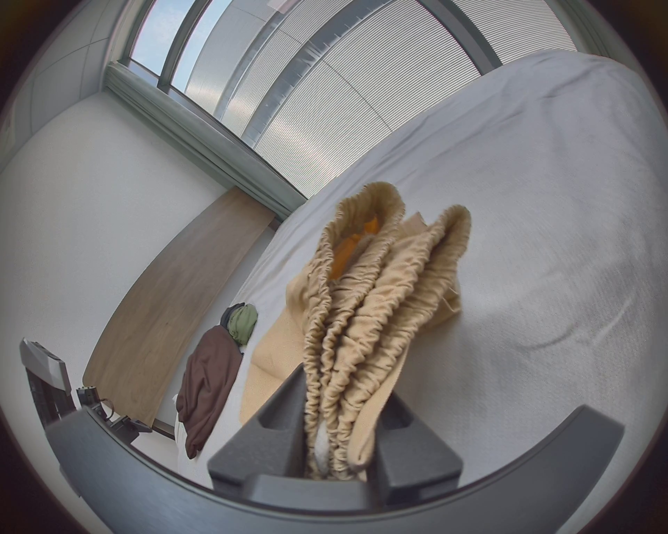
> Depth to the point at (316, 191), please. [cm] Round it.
121 cm
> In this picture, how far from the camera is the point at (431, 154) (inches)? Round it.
11 in
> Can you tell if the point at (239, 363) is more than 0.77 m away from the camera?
nope
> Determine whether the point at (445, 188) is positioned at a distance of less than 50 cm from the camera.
yep
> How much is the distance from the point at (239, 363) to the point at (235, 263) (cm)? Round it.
78 cm
